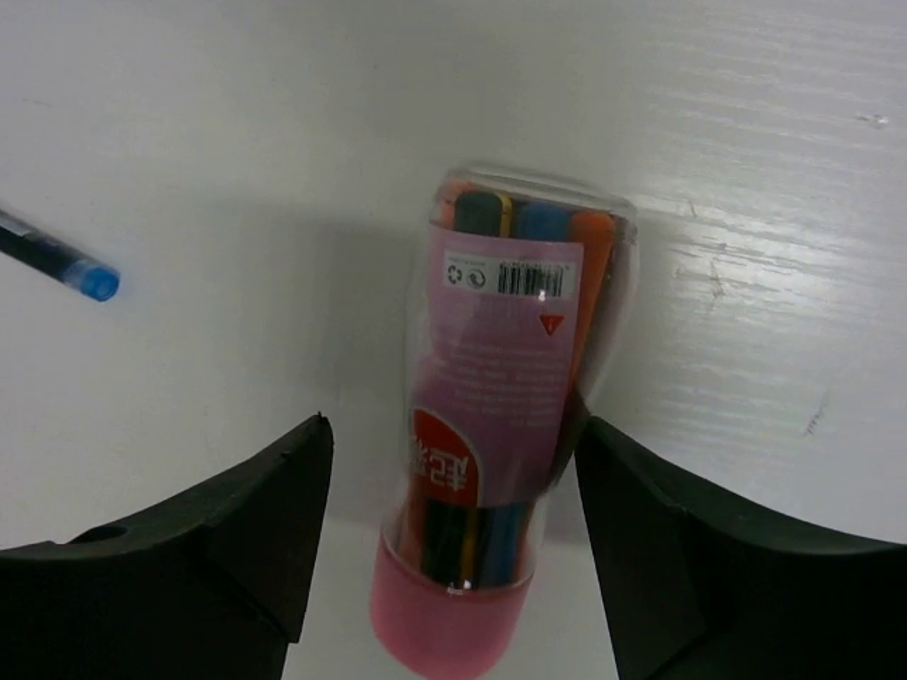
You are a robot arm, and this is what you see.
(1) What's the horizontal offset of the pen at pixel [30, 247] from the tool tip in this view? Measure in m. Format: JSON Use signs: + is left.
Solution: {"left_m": 0.125}
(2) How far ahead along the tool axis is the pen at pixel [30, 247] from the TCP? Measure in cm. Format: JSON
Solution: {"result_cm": 4.9}
